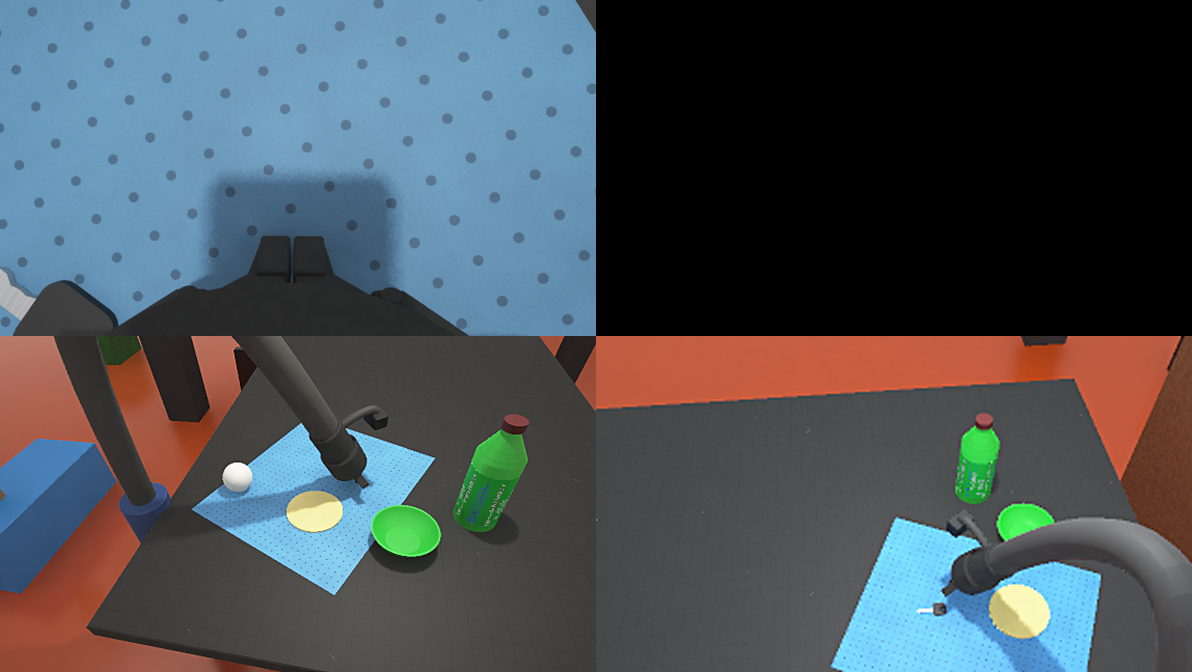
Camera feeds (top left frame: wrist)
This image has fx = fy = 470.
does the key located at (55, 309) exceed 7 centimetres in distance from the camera yes
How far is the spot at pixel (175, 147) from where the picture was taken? I'd estimate 12.9 centimetres.
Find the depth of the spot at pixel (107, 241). The camera is 12.9 centimetres from the spot at pixel (107, 241).
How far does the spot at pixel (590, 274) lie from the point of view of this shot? The spot at pixel (590, 274) sits about 12.1 centimetres away.
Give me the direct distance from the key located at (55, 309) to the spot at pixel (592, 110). Straight line: 15.2 centimetres.
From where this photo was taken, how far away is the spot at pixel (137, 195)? 12.9 centimetres, roughly.
